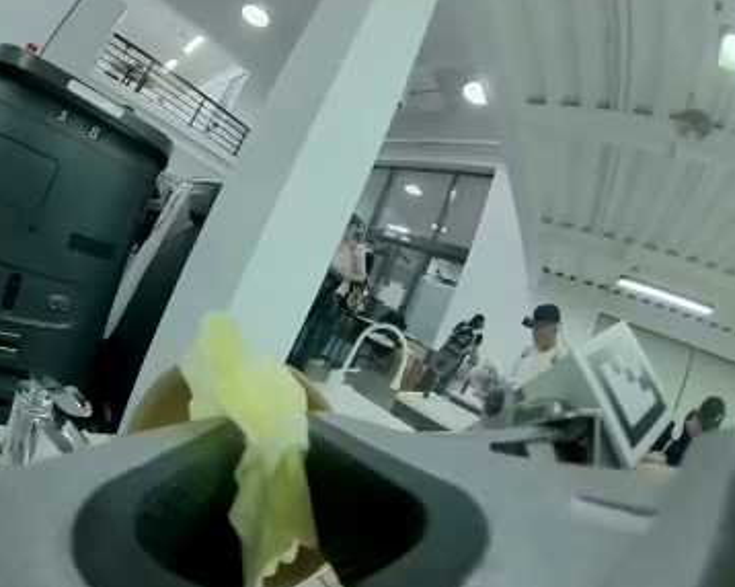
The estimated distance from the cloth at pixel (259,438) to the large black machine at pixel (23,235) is 719 mm.
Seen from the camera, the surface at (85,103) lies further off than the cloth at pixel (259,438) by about 280 mm.
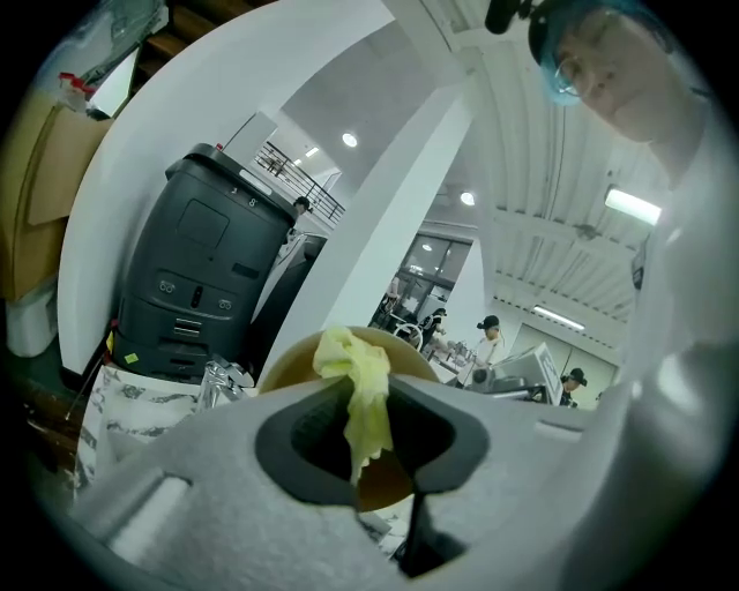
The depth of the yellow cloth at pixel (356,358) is 104 mm.
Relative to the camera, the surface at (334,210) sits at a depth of 5670 mm.
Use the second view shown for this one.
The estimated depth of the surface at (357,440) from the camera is 89 mm.
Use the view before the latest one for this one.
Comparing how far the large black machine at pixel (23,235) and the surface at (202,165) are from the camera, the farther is the surface at (202,165).
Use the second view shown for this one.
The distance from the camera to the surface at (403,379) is 96 mm.
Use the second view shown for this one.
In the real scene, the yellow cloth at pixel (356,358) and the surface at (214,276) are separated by 697 mm, point to point.
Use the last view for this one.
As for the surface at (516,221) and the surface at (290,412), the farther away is the surface at (516,221).
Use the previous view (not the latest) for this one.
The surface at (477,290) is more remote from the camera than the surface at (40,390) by 5028 mm.
